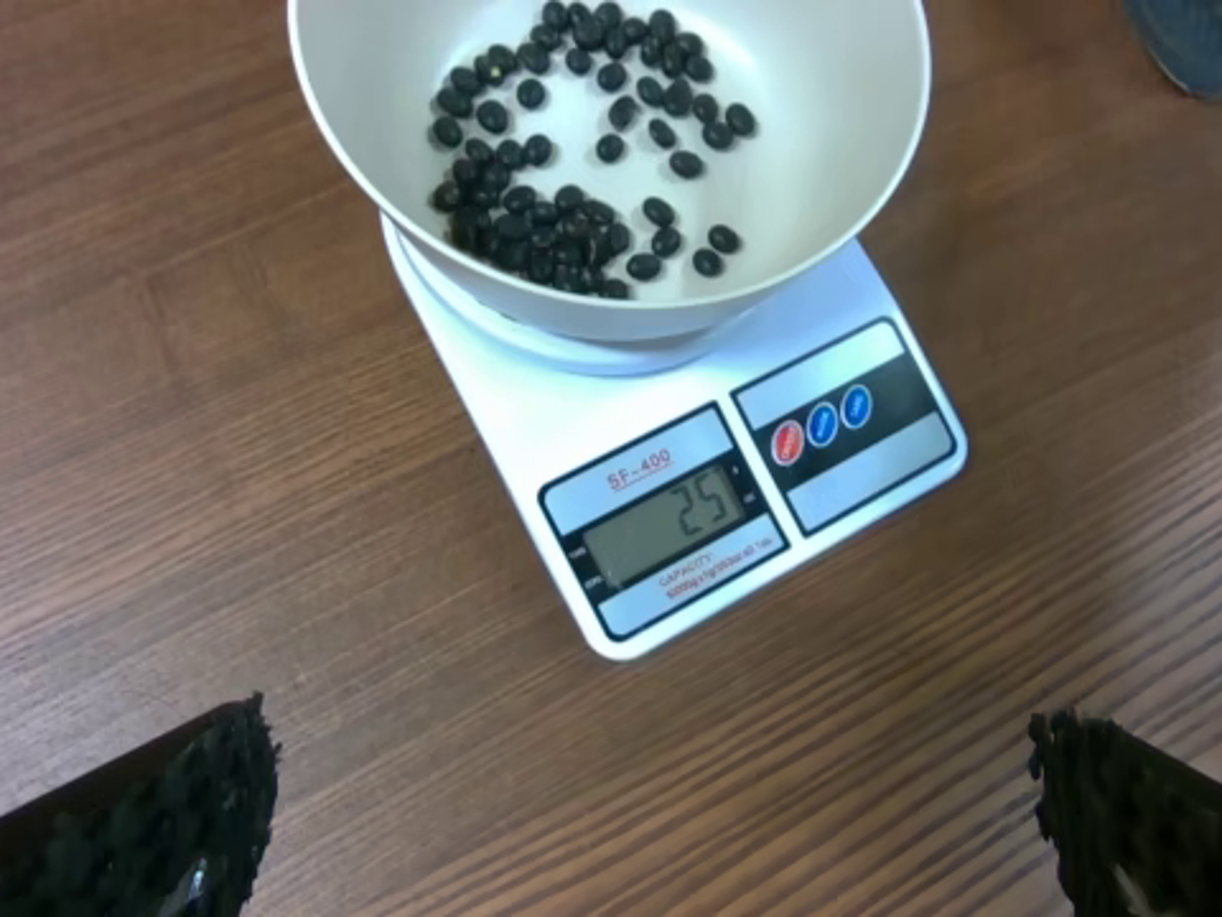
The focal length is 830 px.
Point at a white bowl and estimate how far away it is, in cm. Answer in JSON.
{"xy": [818, 59], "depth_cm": 26.8}
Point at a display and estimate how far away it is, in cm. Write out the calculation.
Position in the image: (693, 510)
Endpoints: (596, 563), (732, 488)
Apparent span = √((732 − 596)² + (563 − 488)²) = 155 px
Actual span ≈ 5.1 cm
Distance from the camera = focal length × actual span ÷ apparent span = 830 × 5.1 ÷ 155 = 27.3 cm
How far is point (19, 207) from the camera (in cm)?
28.2
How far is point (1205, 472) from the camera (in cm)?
32.7
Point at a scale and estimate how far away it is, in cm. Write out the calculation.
Position in the image: (706, 454)
Endpoints: (489, 449), (861, 249)
Apparent span = √((861 − 489)² + (449 − 249)²) = 422 px
Actual span ≈ 15.0 cm
Distance from the camera = focal length × actual span ÷ apparent span = 830 × 15.0 ÷ 422 = 29.5 cm
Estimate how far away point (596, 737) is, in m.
0.270
